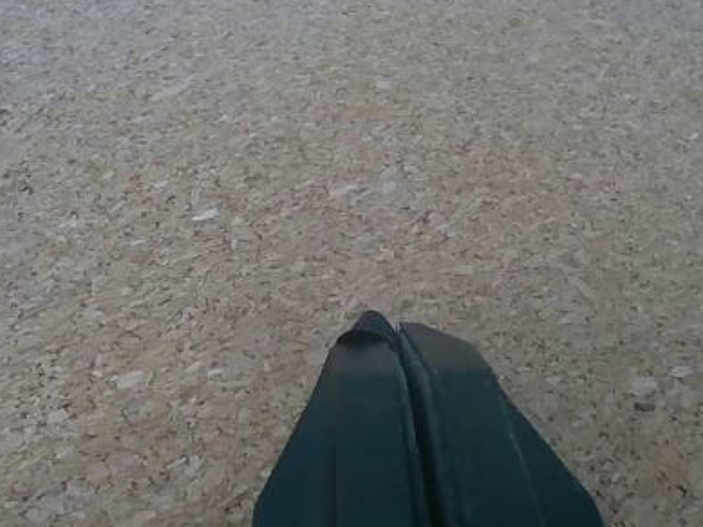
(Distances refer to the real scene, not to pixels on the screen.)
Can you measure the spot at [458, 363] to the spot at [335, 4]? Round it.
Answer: 5 inches
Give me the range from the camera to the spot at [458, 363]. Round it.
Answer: 3 inches
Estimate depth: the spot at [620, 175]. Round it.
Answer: 5 inches
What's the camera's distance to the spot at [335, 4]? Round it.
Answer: 7 inches
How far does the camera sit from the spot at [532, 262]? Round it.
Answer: 5 inches
